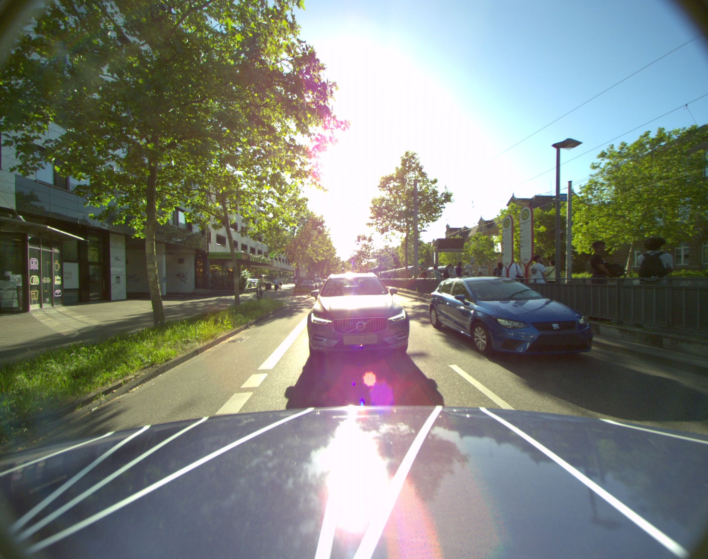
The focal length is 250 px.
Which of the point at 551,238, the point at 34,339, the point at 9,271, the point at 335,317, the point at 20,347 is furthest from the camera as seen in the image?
the point at 551,238

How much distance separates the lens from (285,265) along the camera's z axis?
6948cm

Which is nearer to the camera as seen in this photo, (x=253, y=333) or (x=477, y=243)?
(x=253, y=333)

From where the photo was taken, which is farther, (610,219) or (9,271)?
(610,219)

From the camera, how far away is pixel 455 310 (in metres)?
5.64

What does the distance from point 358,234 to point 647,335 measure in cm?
5404

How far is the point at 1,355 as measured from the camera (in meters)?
5.36

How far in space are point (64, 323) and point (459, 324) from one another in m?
13.1

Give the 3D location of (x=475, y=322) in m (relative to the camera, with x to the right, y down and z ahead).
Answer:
(2.33, 0.78, 4.81)

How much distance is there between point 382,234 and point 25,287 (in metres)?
22.4

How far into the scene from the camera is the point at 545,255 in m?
42.5

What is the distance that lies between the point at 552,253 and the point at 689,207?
22.0m

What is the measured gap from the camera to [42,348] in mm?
5892

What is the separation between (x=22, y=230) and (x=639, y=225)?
135 ft

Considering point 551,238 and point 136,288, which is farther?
point 551,238

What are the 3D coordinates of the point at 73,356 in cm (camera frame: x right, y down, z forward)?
(-534, 139, 470)

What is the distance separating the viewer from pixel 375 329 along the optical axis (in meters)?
4.11

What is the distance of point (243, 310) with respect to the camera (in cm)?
983

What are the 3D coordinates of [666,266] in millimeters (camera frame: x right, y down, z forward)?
(5635, -284, 4497)

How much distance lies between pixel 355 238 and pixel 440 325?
174ft

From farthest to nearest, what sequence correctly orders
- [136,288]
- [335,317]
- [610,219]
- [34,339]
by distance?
[610,219]
[136,288]
[34,339]
[335,317]

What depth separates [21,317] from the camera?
9366mm

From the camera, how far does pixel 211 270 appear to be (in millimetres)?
25067
